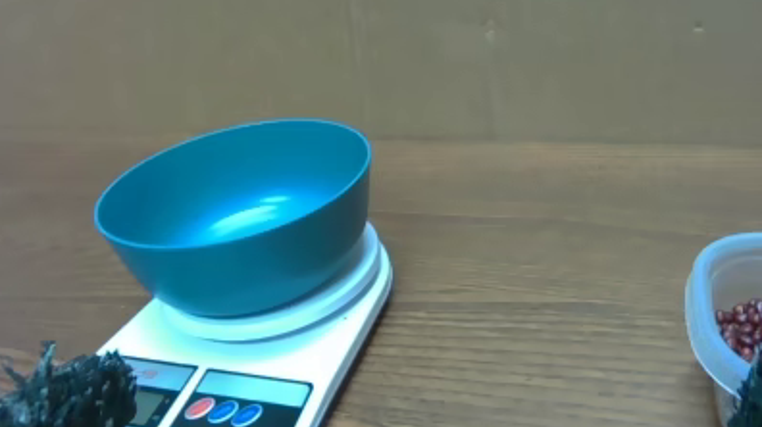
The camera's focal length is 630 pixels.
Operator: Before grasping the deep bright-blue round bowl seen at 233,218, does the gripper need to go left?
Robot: Yes
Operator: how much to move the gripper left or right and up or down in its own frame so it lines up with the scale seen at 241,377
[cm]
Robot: Left: 10.9 centimeters, down: 17.7 centimeters
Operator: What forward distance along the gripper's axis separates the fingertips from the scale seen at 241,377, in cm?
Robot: Approx. 18.7 centimeters
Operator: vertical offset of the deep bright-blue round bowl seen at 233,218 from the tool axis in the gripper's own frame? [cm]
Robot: Down: 15.5 centimeters
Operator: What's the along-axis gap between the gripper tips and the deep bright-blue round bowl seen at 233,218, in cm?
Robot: Approx. 32.3 centimeters
